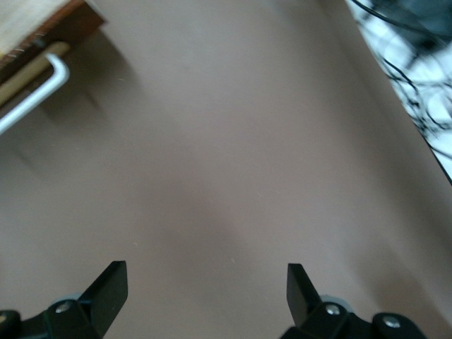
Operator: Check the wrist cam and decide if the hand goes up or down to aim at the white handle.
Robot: Up
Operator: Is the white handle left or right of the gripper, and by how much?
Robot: Left: 20.5 cm
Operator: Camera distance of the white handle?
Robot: 35.3 cm
